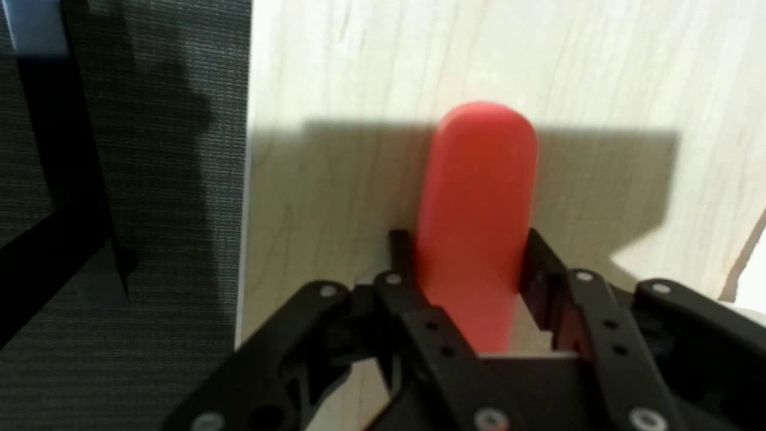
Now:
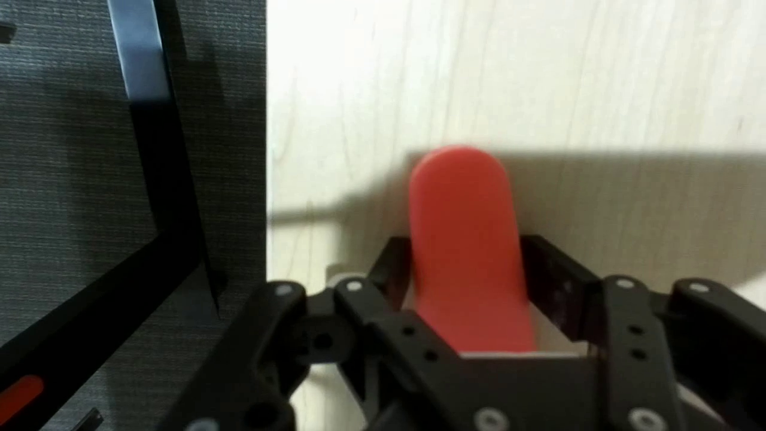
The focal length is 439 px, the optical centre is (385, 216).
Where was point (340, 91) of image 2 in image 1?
[325, 93]
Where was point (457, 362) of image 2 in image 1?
on the gripper
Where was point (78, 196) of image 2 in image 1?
out of view
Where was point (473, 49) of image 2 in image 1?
[454, 63]
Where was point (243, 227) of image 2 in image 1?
[156, 203]
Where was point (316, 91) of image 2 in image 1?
[300, 92]
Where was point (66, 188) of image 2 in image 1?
out of view
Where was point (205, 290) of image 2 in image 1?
[112, 270]
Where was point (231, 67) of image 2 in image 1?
[143, 26]
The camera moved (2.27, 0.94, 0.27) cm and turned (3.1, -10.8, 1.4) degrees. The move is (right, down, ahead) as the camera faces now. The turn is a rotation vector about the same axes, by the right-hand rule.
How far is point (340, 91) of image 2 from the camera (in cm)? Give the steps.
Match in image 1: (325, 93)
Lens distortion: small
With the camera's turn undone = (325, 93) rotated by (-3.1, 10.8, -1.4) degrees = (406, 120)
Parallax in x = 406 - 340 = 66 px
Pixels from centre = 406 - 385 = 21 px
Depth = (focal length * move right - pixels from centre * move ahead) / parallax = (439 * 2.27 - 21 * 0.27) / 66 = (996.53 - 5.67) / 66 = 990.86 / 66 = 15.0 cm
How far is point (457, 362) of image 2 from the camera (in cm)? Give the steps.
Match in image 1: it moves with the camera, so can't triangulate
Depth ≈ 8.5 cm
